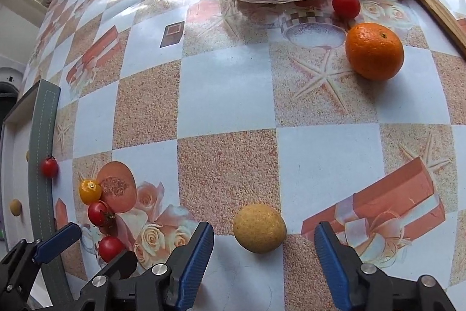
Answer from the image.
Question: If the tan round fruit @ <259, 228> and the loose orange @ <374, 51> swapped places, which one would move rightward in the picture, the tan round fruit @ <259, 228> or the loose orange @ <374, 51>?
Answer: the tan round fruit

Question: If a scanner swept across the photo starting from its left edge, which would it reach first, the tan round fruit @ <259, 228> or the loose orange @ <374, 51>?
Answer: the tan round fruit

